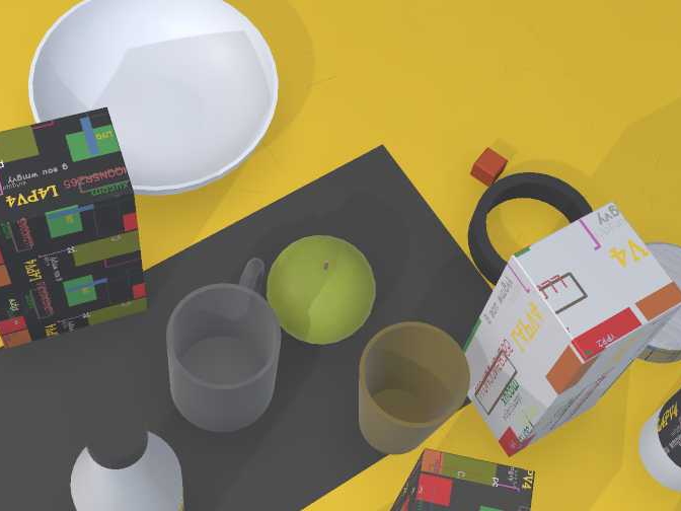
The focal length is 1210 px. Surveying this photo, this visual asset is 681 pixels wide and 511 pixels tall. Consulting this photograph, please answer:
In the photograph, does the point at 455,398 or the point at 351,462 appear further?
the point at 351,462

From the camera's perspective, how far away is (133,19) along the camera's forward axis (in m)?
0.931

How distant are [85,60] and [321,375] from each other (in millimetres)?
304

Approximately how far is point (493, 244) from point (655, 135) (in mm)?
173

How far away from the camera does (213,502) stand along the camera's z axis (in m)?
0.799

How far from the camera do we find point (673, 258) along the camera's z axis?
874mm

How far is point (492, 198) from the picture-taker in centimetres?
89.4

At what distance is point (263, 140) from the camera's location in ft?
3.030

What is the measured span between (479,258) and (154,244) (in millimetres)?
237

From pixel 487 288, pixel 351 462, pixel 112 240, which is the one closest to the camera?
pixel 112 240

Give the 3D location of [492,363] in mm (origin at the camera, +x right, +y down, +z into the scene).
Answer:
(98, 70, 783)

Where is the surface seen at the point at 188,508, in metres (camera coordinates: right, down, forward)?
(-0.100, 0.167, 0.796)

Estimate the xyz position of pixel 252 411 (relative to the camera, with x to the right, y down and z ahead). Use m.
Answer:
(-0.058, 0.103, 0.801)

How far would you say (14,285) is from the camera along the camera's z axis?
751 millimetres

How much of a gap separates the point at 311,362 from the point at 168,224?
5.84 inches

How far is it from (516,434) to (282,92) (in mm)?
328

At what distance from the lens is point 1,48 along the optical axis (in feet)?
3.072

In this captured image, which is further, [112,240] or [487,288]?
[487,288]

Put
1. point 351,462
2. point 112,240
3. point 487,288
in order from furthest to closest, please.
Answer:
point 487,288 > point 351,462 > point 112,240

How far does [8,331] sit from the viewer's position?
0.807 meters

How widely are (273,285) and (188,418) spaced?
10.6 centimetres

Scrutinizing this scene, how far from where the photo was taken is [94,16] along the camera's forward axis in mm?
916
